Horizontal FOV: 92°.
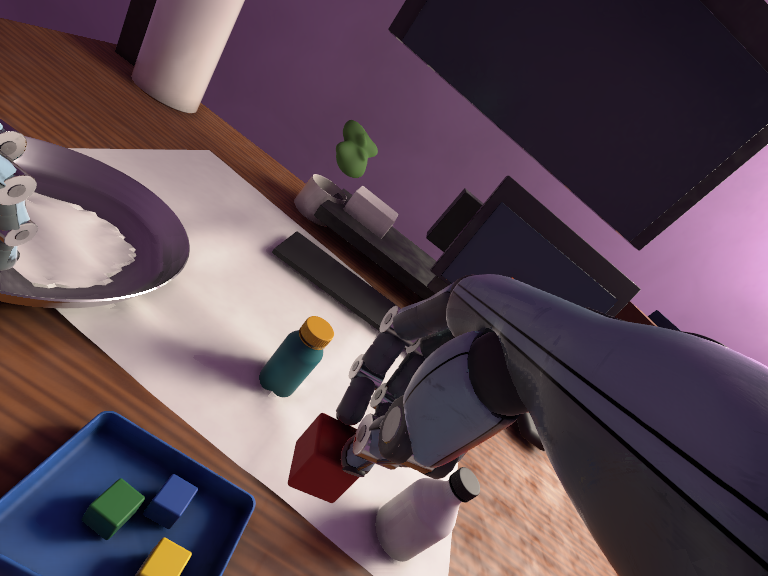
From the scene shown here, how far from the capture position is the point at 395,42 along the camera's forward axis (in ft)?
4.447

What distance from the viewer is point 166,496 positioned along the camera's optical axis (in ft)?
1.056

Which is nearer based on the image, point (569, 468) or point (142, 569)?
point (569, 468)

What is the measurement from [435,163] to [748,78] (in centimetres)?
92.0

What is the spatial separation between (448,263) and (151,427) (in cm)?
64.0

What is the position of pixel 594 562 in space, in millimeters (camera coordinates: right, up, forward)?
(393, -512, 687)

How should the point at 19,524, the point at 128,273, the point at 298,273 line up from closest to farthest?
the point at 19,524 < the point at 128,273 < the point at 298,273

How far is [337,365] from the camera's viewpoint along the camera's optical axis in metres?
0.634

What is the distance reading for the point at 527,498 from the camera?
701 millimetres

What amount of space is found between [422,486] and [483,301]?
391 millimetres

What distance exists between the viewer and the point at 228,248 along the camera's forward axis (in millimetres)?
674

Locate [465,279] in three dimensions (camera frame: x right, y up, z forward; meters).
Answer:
(0.033, 0.003, 0.148)

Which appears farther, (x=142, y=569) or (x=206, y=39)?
(x=206, y=39)

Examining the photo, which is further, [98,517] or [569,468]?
[98,517]

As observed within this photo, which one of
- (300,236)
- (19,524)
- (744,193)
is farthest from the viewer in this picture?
(744,193)

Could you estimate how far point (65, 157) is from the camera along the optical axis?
1.722ft

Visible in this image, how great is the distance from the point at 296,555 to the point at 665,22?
3.744 ft

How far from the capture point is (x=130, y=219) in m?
0.556

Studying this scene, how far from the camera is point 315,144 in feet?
5.073

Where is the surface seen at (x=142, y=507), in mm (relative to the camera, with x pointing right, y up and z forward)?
(-216, -197, 330)

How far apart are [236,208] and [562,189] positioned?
1.259 metres

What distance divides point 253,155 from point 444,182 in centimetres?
78.3

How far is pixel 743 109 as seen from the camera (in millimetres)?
811
